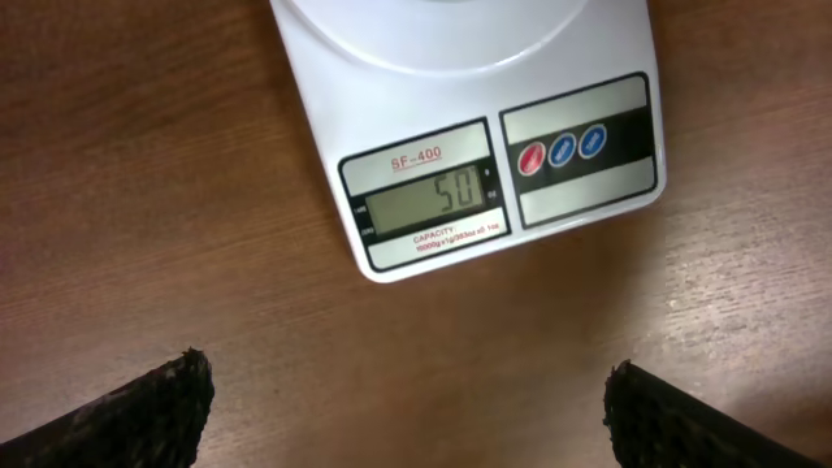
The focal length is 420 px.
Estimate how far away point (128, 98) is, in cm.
19.5
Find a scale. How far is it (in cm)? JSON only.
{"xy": [484, 105], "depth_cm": 18.2}
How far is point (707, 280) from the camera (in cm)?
22.6
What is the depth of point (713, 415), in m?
0.068
